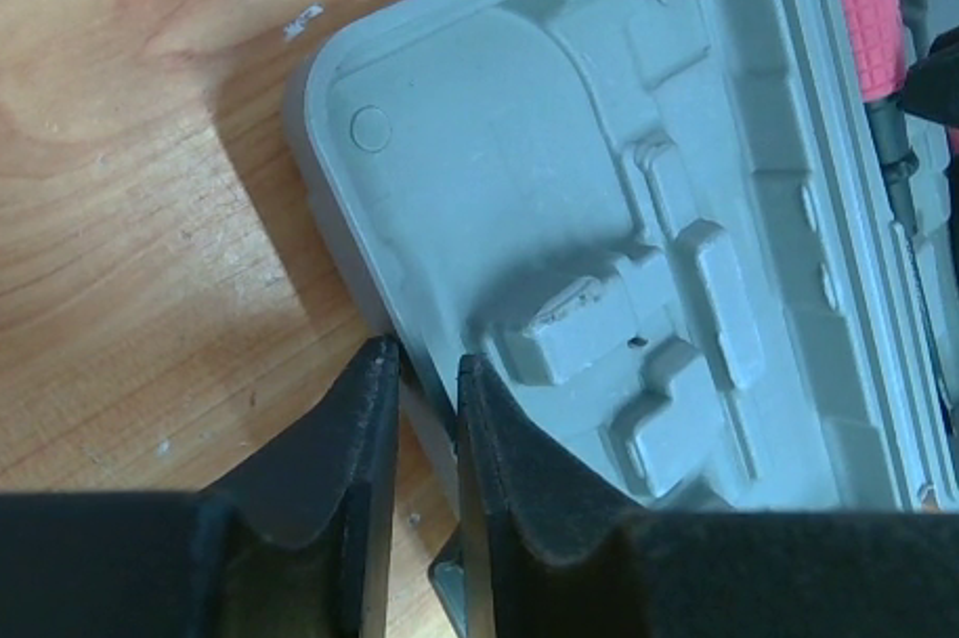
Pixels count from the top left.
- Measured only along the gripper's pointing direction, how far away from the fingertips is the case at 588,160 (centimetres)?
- Around 4.9 centimetres to go.
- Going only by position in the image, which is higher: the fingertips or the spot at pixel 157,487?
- In the image, the fingertips appear higher than the spot at pixel 157,487.
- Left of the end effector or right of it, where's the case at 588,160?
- It's right for the case at 588,160.
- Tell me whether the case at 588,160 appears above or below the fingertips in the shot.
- In the shot, the case at 588,160 is above the fingertips.
